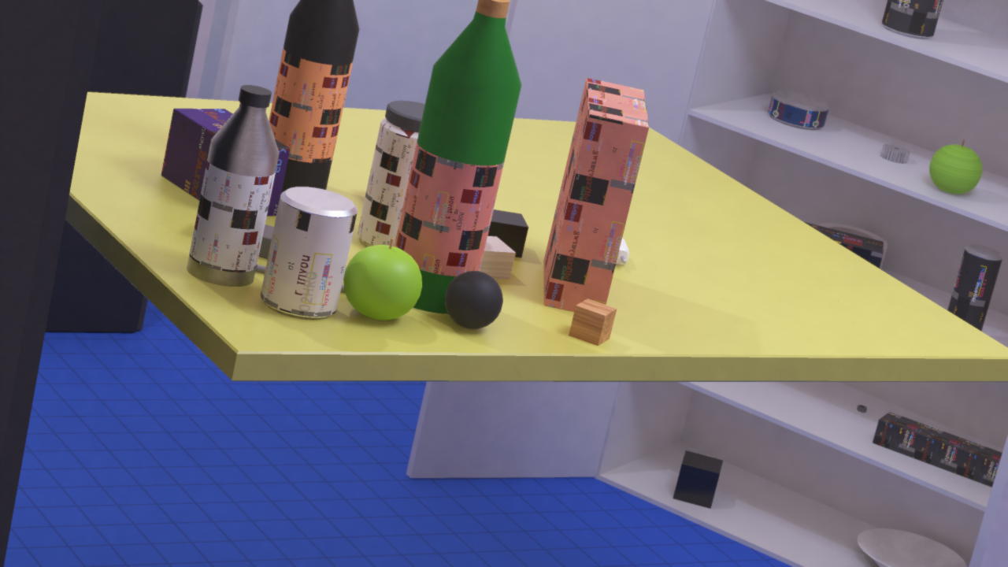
Q: From the ball at (473, 299), how far is the bottle at (460, 154) (m)?
A: 0.14 m
Q: Is it the case that the ball at (473, 299) is closer to the camera than the spot at (552, 127)? (yes/no)
A: yes
Q: What's the z-distance of the bottle at (460, 154) from the camera (m)?
A: 2.66 m
Q: Which is closer to the camera if you compare the box at (594, 194) and the spot at (731, 467)?
A: the box at (594, 194)
Q: what's the real distance the spot at (422, 342) to the cube at (592, 322)
In m, please.
A: 0.19 m
